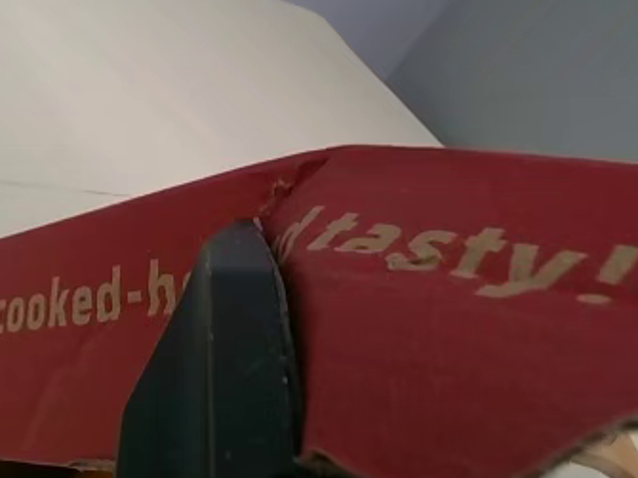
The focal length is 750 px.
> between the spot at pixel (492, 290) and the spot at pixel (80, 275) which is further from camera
spot at pixel (80, 275)
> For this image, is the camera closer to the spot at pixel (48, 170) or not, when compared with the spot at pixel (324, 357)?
No.
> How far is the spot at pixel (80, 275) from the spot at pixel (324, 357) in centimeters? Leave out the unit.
6.9
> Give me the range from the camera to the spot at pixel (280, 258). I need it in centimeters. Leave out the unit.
8.1
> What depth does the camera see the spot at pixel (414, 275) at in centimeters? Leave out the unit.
7.0
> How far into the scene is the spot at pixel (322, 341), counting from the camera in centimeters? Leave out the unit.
6.7
